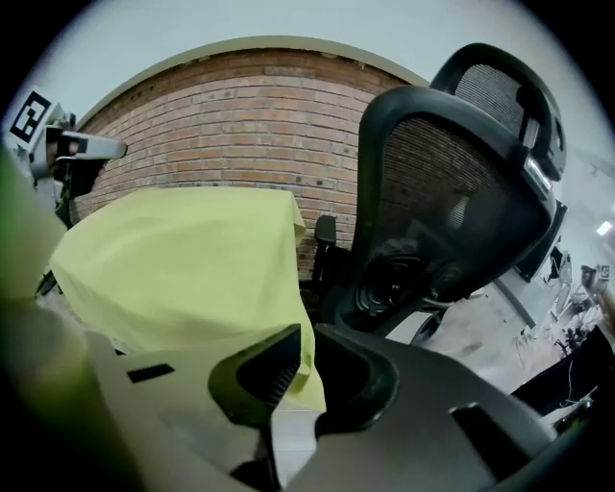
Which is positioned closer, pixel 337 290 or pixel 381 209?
pixel 381 209

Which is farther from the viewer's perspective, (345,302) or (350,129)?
(350,129)

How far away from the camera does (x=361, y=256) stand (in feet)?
0.943

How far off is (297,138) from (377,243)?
62.2 centimetres

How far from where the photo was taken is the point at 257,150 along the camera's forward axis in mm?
587

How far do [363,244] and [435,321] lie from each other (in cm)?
37.7

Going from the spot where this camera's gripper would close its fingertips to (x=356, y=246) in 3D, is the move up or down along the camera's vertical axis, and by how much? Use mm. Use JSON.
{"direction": "up", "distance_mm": 61}

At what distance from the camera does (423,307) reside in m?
0.260

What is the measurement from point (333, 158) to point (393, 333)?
0.746 m

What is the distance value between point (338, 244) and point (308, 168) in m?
0.484

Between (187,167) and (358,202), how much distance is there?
2.912 ft

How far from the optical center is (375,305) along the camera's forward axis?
14.78 inches

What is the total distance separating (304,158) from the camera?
62.4 cm

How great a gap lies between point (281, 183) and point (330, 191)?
25.6 centimetres

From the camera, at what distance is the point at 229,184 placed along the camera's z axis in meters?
0.666

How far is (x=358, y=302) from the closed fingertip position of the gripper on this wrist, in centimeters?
37.5

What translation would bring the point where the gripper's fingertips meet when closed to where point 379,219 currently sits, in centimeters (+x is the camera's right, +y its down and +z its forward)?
(12.1, -10.3, 10.9)

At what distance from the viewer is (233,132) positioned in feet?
1.728

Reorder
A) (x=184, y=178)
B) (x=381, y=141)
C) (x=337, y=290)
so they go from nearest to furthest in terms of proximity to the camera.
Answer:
(x=381, y=141) → (x=337, y=290) → (x=184, y=178)

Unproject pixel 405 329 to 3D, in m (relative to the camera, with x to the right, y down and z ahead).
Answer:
(0.262, 0.210, 0.316)

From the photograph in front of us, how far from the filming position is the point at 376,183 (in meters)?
0.180

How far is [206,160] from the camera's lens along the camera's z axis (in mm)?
582

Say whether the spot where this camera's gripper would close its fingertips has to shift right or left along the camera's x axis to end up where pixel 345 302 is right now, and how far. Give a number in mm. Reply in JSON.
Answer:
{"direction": "right", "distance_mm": 123}

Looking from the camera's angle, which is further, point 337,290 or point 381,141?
point 337,290

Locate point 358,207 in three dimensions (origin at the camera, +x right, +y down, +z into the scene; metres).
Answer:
(0.086, -0.073, 0.229)

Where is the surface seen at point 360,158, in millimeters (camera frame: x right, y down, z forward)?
(74, -129, 176)

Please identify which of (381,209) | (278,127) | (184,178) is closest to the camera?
(381,209)
